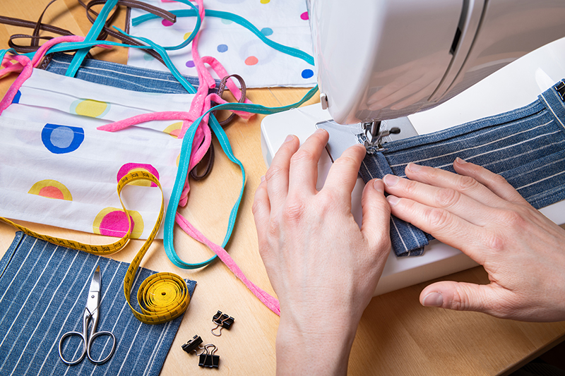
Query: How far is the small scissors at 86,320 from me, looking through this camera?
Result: 41.5 cm.
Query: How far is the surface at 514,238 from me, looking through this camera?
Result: 36.7 cm.
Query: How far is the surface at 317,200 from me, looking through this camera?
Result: 38.2 cm.
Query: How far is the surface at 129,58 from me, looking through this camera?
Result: 59.9 cm.
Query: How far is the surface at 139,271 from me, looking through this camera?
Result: 44.8 cm.
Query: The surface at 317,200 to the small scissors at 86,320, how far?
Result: 22.6 cm.
